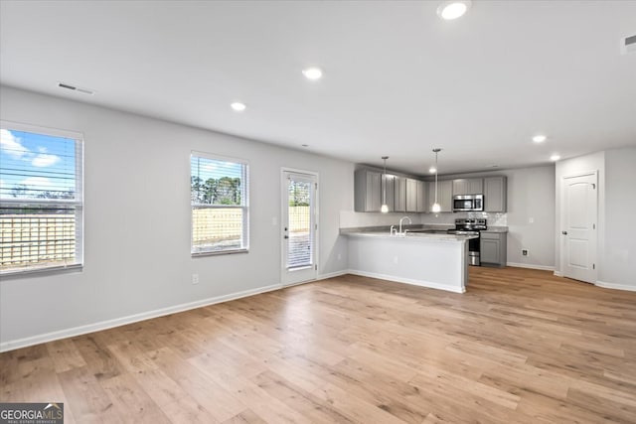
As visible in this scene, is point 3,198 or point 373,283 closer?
point 3,198

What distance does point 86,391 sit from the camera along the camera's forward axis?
7.36 feet

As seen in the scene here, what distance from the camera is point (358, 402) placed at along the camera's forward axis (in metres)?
2.12

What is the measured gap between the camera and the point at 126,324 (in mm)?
3572

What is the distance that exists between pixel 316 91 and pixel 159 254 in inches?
110

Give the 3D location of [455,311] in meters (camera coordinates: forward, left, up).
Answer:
(4.12, -1.87, -1.35)

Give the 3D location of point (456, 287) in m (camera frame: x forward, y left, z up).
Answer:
(5.15, -2.35, -1.28)

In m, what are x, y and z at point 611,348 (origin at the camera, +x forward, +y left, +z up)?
(3.00, -2.90, -1.34)

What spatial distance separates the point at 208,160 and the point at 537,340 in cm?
459

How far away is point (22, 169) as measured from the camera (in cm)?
298

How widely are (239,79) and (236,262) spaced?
2.85m

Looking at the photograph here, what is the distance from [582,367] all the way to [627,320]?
2.00 metres

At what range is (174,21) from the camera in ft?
6.26

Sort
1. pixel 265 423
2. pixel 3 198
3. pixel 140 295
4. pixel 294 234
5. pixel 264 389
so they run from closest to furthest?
pixel 265 423, pixel 264 389, pixel 3 198, pixel 140 295, pixel 294 234

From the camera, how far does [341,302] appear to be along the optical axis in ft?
14.9

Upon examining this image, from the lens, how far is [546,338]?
323 cm

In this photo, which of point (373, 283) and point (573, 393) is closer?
point (573, 393)

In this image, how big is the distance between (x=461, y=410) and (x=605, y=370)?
1.55 m

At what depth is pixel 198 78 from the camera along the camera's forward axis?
8.93 ft

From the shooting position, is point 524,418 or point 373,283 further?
point 373,283

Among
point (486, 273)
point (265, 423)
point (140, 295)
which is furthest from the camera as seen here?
point (486, 273)

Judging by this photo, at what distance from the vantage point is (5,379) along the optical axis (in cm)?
238

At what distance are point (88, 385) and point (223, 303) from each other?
215 cm
